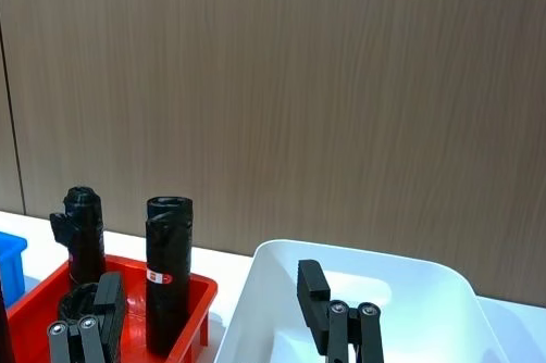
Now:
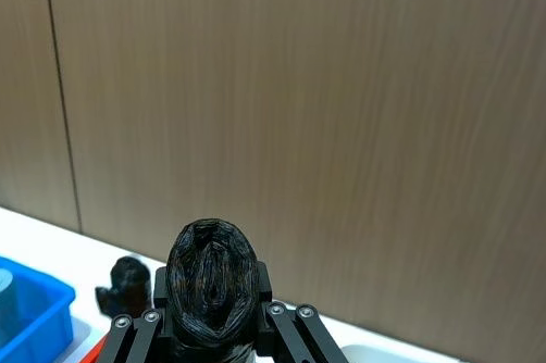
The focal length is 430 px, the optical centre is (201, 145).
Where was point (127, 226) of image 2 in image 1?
hidden
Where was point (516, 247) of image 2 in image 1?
[394, 165]
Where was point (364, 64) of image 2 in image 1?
[269, 26]
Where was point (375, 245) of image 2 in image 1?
[290, 182]
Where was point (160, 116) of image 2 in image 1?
[101, 88]
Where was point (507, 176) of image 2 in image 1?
[381, 107]
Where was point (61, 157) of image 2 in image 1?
[5, 139]
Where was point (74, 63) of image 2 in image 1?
[19, 46]
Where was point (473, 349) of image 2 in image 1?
hidden
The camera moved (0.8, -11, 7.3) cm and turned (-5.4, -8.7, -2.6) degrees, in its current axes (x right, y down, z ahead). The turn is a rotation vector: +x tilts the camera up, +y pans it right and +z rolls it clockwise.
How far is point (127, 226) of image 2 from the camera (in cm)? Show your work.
Same point in image 1: hidden, so can't triangulate
Depth by eye ~ 66.6 cm
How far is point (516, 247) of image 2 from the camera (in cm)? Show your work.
Same point in image 1: (394, 165)
Lens distortion: small
Corrected for the turn = (394, 165) rotated by (5.4, 8.7, 2.6) degrees = (478, 135)
Disparity in y = 135 - 247 = -112 px
Pixels from centre = 135 - 145 = -10 px
Depth = (focal length * move down - pixels from centre * move ahead) / disparity = (430 * (-11) - (-10) * 7.3) / (-112) = (-4730 - (-73)) / (-112) = -4657 / (-112) = 41.6 cm
